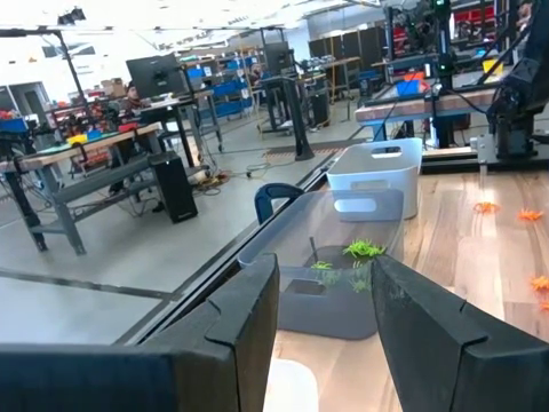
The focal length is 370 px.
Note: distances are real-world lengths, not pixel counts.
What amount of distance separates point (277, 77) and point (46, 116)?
2.60 meters

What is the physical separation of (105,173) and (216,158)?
226.7 cm

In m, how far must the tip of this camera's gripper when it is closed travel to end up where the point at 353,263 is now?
0.37

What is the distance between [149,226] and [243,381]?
369.4cm

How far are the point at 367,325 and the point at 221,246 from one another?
2502 mm

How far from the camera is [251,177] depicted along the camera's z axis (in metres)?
4.38

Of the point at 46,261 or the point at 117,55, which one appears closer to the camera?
the point at 46,261

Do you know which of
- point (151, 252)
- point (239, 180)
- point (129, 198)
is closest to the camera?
point (151, 252)

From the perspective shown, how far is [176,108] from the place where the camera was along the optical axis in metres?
3.68

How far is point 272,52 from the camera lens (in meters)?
5.08

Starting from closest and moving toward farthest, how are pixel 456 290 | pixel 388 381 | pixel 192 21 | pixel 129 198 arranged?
pixel 388 381
pixel 456 290
pixel 129 198
pixel 192 21

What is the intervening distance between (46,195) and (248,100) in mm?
3201

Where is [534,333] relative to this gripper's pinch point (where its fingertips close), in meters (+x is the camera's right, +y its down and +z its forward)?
(0.203, 0.088, 0.188)

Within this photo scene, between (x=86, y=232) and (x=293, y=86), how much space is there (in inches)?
111.74

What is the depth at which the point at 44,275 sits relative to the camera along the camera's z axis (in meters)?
2.99

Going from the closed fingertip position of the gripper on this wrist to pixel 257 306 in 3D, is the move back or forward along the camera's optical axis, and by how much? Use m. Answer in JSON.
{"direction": "back", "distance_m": 0.036}

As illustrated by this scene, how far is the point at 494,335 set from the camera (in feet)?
0.20

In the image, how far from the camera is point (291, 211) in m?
0.51

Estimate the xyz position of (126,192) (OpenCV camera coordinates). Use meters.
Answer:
(-1.395, -0.124, 3.577)

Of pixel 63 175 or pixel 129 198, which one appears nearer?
pixel 63 175

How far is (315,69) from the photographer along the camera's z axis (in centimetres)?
514.3

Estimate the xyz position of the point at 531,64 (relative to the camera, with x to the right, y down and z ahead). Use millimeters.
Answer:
(407, -224, 561)

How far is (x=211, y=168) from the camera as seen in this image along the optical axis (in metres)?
4.96

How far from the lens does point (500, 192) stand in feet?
1.84

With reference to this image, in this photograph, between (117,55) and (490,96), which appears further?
(117,55)

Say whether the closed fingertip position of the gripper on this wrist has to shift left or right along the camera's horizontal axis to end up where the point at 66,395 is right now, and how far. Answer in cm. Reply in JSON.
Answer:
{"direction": "left", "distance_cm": 3.6}

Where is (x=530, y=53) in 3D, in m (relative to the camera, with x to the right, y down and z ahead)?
(0.405, -0.242, 0.561)
